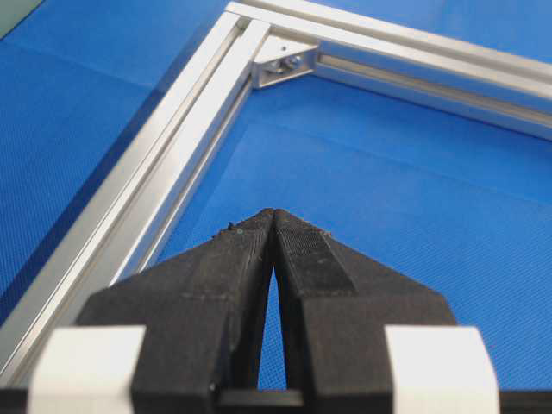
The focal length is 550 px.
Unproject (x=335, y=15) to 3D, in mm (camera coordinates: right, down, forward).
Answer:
(40, -110, 319)

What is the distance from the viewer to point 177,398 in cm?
6.1

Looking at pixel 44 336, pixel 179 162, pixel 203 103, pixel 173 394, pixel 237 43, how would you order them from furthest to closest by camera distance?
pixel 237 43, pixel 203 103, pixel 179 162, pixel 44 336, pixel 173 394

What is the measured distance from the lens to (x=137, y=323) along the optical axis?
70 mm

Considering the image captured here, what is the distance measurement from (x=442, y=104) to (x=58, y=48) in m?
0.230

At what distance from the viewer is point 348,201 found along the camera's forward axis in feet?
0.906

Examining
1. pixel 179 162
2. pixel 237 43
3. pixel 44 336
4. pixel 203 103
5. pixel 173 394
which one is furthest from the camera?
pixel 237 43

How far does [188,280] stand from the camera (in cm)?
8.5

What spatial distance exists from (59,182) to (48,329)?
0.093m

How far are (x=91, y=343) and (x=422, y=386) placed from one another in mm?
39

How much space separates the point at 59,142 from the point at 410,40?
20.1 cm

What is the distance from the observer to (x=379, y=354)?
2.55 inches

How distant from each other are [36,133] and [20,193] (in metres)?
0.040

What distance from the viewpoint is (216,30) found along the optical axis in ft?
1.004

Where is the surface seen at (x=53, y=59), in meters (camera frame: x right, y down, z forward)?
(-0.127, -0.086, 0.325)

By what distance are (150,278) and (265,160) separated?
0.676 ft

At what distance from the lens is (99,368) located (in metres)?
0.063

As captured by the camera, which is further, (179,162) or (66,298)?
(179,162)

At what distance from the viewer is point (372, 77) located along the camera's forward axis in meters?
0.316

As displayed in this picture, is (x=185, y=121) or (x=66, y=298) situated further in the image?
(x=185, y=121)

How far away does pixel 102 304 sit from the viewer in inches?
2.91

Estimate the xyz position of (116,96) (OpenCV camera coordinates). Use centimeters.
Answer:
(-8.4, -6.1, 31.0)
